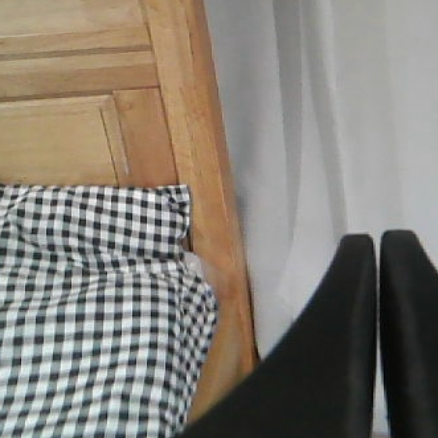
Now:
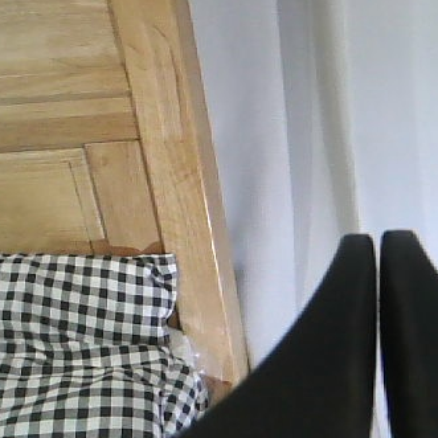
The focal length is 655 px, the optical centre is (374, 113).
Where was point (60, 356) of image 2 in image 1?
[94, 265]
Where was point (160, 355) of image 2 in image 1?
[177, 266]
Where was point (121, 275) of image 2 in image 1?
[143, 202]
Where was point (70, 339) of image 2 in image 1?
[102, 252]
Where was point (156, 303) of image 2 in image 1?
[173, 225]
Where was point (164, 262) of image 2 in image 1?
[179, 192]
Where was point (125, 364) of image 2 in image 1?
[148, 270]
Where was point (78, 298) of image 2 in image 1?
[108, 219]
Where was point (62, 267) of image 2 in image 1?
[94, 195]
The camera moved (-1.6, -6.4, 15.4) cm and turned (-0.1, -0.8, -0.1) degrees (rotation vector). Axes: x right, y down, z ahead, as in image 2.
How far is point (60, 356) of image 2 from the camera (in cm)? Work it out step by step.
Match in image 1: (94, 265)
Lens distortion: small
Without the rotation = (94, 265) rotated by (0.1, 0.8, 0.1) degrees = (105, 262)
Disparity in y = 262 − 356 = -94 px
Pixels from centre = 262 − 113 = 149 px
Depth = (focal length × move down − pixels from centre × move ahead) / disparity = (655 × (-6.4) − 149 × 15.4) / (-94) = (-4192 − 2294.6) / (-94) = -6486.6 / (-94) = 69.0 cm
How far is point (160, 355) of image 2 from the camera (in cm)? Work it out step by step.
Match in image 1: (177, 266)
Lens distortion: small
Without the rotation = (177, 266) rotated by (0.1, 0.8, 0.1) degrees = (187, 264)
Disparity in y = 264 − 355 = -91 px
Pixels from centre = 264 − 113 = 151 px
Depth = (focal length × move down − pixels from centre × move ahead) / disparity = (655 × (-6.4) − 151 × 15.4) / (-91) = (-4192 − 2325.4) / (-91) = -6517.4 / (-91) = 71.6 cm
